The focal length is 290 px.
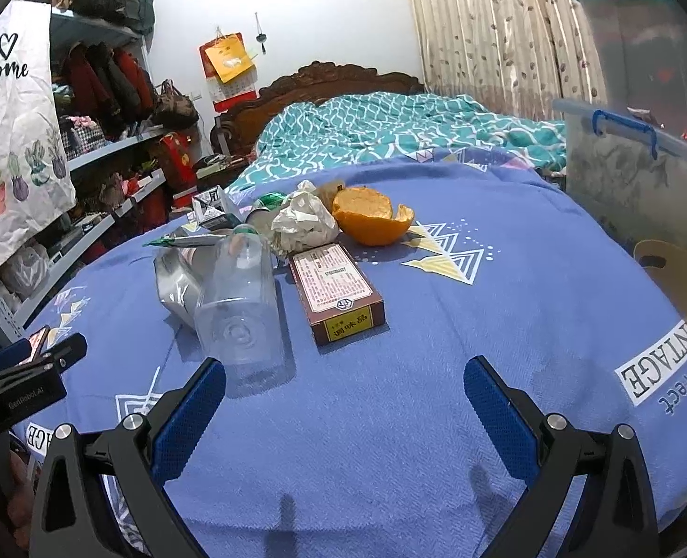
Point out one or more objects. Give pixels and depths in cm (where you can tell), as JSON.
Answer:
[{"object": "clear plastic bottle", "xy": [241, 305]}, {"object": "clear storage bin", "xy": [636, 168]}, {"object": "brown carton", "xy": [337, 293], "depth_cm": 23.9}, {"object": "paper bag", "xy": [678, 286]}, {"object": "silvery snack wrapper", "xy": [178, 282], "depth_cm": 23.2}]

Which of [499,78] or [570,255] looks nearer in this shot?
[570,255]

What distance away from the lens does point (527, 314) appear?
0.21 m

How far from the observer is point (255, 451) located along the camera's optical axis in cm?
15.8

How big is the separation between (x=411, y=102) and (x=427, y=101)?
12.0cm

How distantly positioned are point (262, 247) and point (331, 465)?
0.658 feet

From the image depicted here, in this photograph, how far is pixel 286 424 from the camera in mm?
174

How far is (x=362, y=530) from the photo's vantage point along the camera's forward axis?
0.11 meters

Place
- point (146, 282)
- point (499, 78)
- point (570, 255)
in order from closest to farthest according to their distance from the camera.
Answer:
point (570, 255) → point (146, 282) → point (499, 78)

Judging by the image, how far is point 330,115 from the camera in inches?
72.32

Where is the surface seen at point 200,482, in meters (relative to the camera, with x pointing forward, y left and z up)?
(0.138, 0.094, -0.133)

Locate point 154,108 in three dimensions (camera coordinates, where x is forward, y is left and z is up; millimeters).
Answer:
(1512, 1375, 1242)

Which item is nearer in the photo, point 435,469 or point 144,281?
point 435,469

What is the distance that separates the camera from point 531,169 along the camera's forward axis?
486 millimetres

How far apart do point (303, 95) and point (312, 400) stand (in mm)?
2392

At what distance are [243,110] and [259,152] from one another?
1.935 ft

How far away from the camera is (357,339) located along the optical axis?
227mm

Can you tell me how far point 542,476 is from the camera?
1.71 inches
